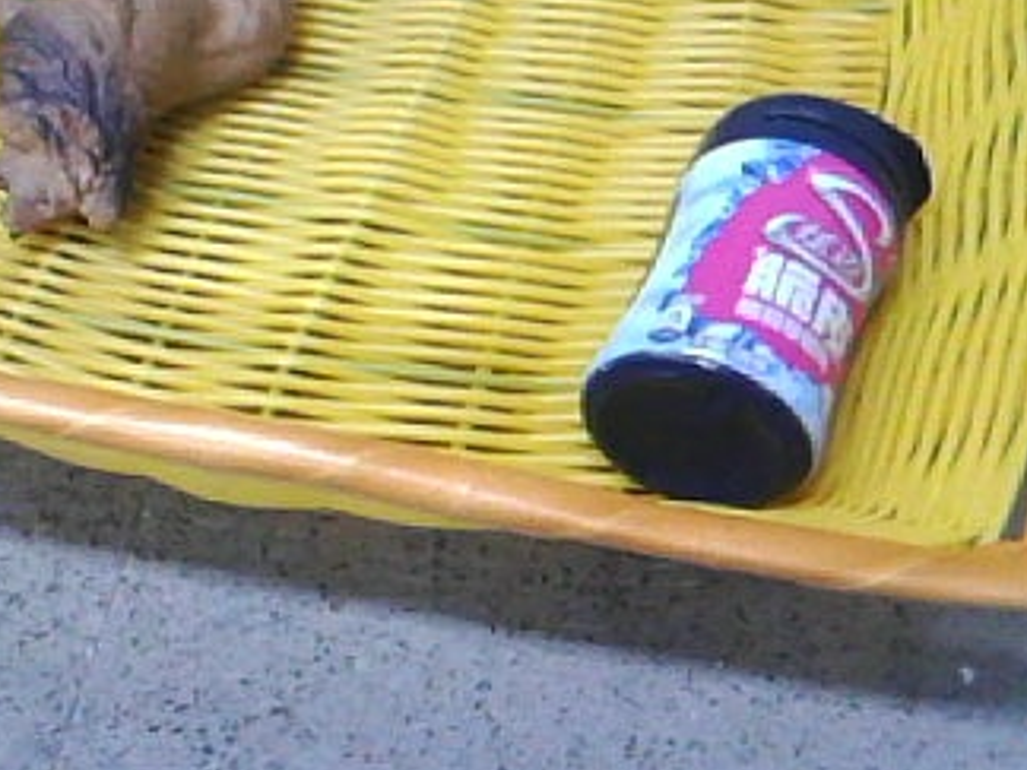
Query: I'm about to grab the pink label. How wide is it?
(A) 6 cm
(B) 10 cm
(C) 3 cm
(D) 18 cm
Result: (C)
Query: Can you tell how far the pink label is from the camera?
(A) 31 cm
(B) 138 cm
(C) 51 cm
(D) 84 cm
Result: (A)
